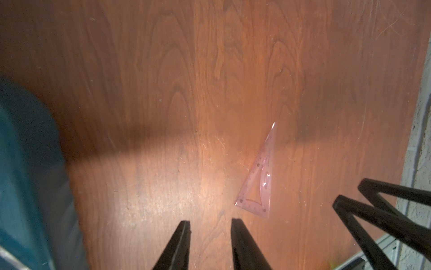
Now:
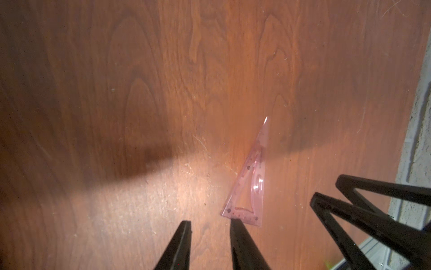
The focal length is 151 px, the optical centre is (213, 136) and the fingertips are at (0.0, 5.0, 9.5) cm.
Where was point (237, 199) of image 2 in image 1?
[248, 191]
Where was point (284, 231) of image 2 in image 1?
[289, 225]
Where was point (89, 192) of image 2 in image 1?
[138, 176]
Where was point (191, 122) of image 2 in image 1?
[214, 126]
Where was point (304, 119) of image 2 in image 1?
[306, 125]
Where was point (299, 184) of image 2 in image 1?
[303, 183]
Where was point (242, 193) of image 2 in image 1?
[252, 187]
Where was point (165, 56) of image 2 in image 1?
[197, 75]
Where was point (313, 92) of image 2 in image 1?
[314, 102]
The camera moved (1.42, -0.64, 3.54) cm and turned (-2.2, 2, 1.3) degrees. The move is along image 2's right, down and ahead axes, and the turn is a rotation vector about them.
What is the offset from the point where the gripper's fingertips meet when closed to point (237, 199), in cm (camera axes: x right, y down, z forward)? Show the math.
Match in image 1: (248, 191)
Lens distortion: small
Corrected for the turn = (248, 191) rotated by (2.2, -2, -1.3) degrees = (243, 183)
Shift in y = 183 - 199 = -16 px
Pixels from centre = 183 - 136 = 47 px
Depth = (focal length · move down - pixels from centre · move ahead) / shift = (151 · (-0.64) - 47 · 3.54) / (-16) = (-96.64 - 166.38) / (-16) = -263.02 / (-16) = 16.4 cm
Right of the camera ≈ 2.6 cm
Down from the camera ≈ 6.3 cm
From the fingertips = (right, down, depth) - fingertips = (2.6, 6.3, 16.4) - (0.0, 5.0, 9.5) = (2.6, 1.3, 6.9) cm
Would the fingertips close on that exact spot? no
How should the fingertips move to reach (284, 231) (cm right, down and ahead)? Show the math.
Match in image 1: (289, 225)
Lens distortion: small
Corrected for the turn = (289, 225) rotated by (2.2, -2, -1.3) degrees = (283, 214)
Shift in y = 214 - 231 = -17 px
Pixels from centre = 214 - 136 = 78 px
Depth = (focal length · move down - pixels from centre · move ahead) / shift = (151 · (-0.64) - 78 · 3.54) / (-17) = (-96.64 - 276.12) / (-17) = -372.76 / (-17) = 21.9 cm
Right of the camera ≈ 10.4 cm
Down from the camera ≈ 12.9 cm
From the fingertips = (right, down, depth) - fingertips = (10.4, 12.9, 21.9) - (0.0, 5.0, 9.5) = (10.4, 7.9, 12.4) cm
Would the fingertips close on that exact spot? no
